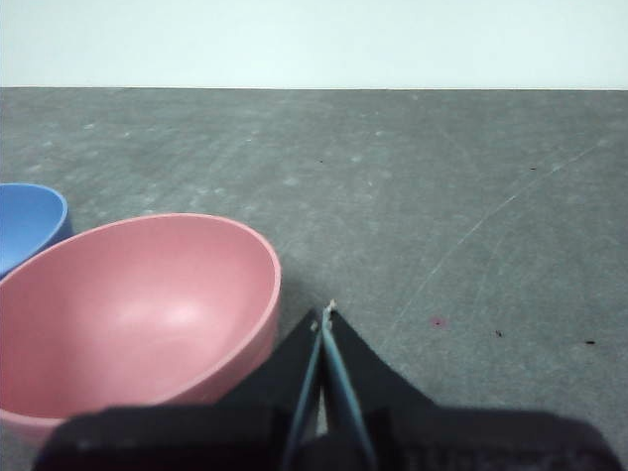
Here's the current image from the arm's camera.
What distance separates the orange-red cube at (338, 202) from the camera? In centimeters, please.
Orange-red cube not found.
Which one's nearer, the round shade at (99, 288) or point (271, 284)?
Not in view.
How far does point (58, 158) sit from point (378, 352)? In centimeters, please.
~49.6 centimeters.
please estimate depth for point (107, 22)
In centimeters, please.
~78.6 centimeters.
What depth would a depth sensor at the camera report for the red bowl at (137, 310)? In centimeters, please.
~28.4 centimeters.
